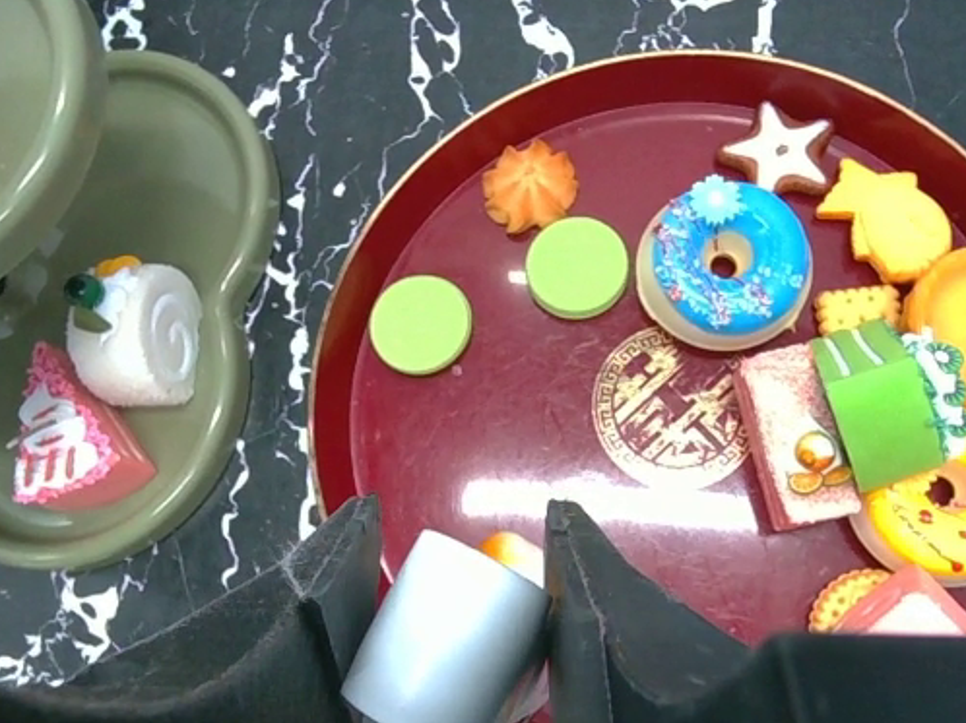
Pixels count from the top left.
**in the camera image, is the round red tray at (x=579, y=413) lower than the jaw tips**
No.

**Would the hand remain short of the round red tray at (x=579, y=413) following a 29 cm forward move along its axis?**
no

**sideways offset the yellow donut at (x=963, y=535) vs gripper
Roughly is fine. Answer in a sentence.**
Centering the tool tip on the yellow donut at (x=963, y=535) calls for a sideways translation of 17 cm to the right.

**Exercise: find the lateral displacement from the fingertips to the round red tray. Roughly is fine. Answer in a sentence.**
Compared with the fingertips, the round red tray sits off to the side by 4 cm to the right.

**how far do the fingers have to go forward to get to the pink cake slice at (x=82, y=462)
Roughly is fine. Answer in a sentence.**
Ignoring sideways offset, the pink cake slice at (x=82, y=462) is ahead of the fingertips along the tool axis by 12 cm.

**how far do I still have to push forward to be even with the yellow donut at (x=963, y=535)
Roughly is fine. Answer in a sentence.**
Ignoring sideways offset, the yellow donut at (x=963, y=535) is ahead of the fingertips along the tool axis by 7 cm.

